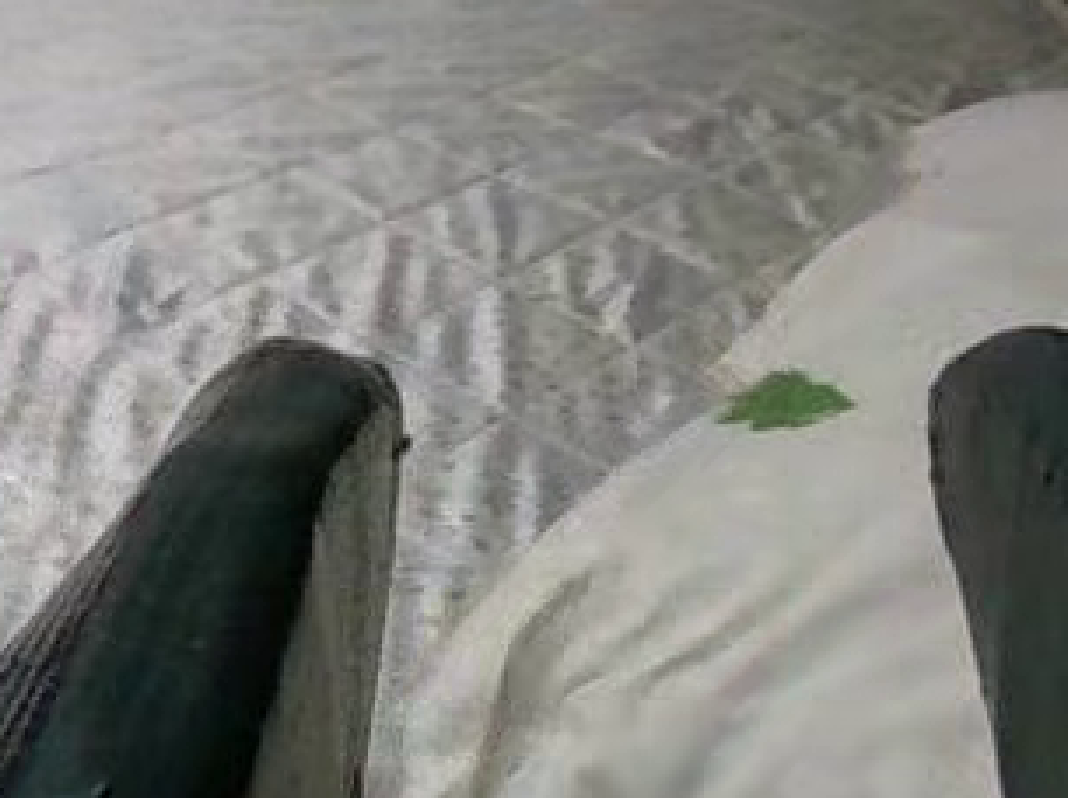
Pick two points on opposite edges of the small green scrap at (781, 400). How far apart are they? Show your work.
Actual size ≈ 4.1 cm
Opposite edges: (728, 411), (838, 389)
Size in pixels = √((838 - 728)² + (411 - 389)²) = 112 px
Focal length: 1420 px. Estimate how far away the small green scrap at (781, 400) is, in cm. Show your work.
Depth = focal length · actual size / size in pixels = 1420 · 4.1 / 112 = 52.0 cm
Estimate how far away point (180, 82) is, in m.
1.041
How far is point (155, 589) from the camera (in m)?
0.068
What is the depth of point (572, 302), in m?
0.819
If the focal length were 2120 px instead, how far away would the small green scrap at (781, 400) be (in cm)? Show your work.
Depth = focal length · actual size / size in pixels = 2120 · 4.1 / 112 = 77.6 cm
